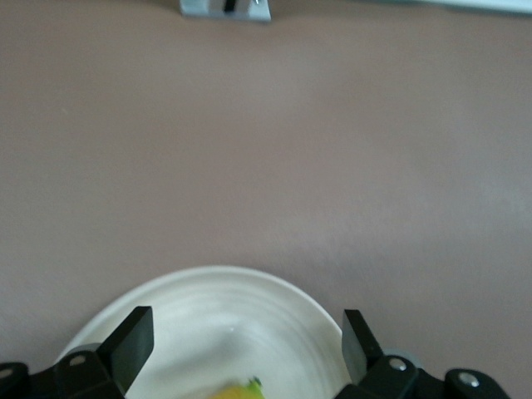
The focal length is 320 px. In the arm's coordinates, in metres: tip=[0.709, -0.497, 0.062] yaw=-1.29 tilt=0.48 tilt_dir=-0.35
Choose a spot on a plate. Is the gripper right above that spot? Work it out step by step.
Plate: pixel (231, 324)
Spot straight below the gripper: (230, 319)
Gap right in the picture ~ 0.000 m
Gap up in the picture ~ -0.003 m
Picture right, in the arm's axes = (cos(yaw), sin(yaw)) = (cos(-1.29), sin(-1.29)) = (0.277, -0.961)
Picture up, in the arm's axes = (-sin(yaw), cos(yaw)) = (0.961, 0.277)
Move = gap right * picture right + gap up * picture up = 0.000 * (0.277, -0.961) + (-0.003) * (0.961, 0.277) = (-0.003, -0.001) m
New position = tip + move = (0.709, -0.497) + (-0.003, -0.001) = (0.706, -0.498) m
Length of the move = sqrt((-0.003)**2 + (-0.001)**2) = 0.003 m
Lined up (within 0.02 m)? 0.003 < 0.02, so yes
